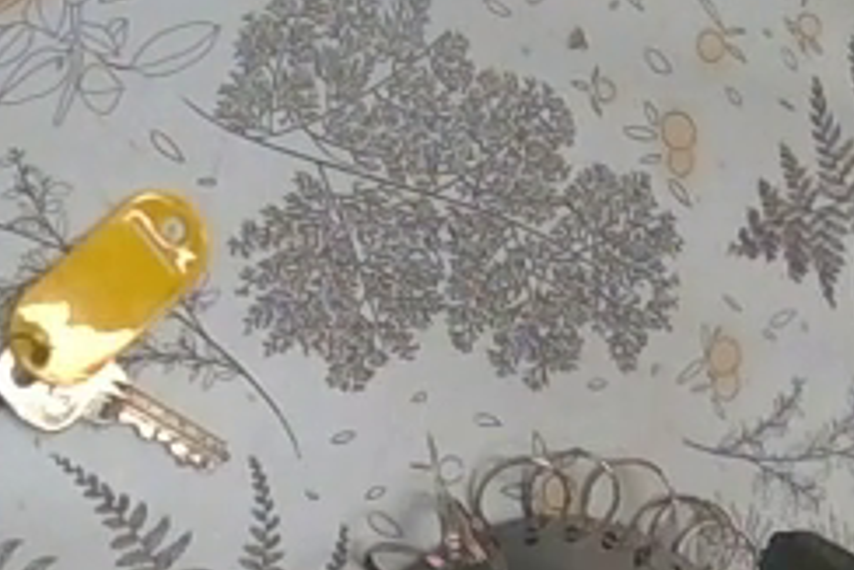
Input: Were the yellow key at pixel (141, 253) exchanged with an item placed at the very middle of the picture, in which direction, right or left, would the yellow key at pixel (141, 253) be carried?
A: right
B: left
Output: A: right
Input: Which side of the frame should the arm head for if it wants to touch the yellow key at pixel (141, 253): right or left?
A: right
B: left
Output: B: left
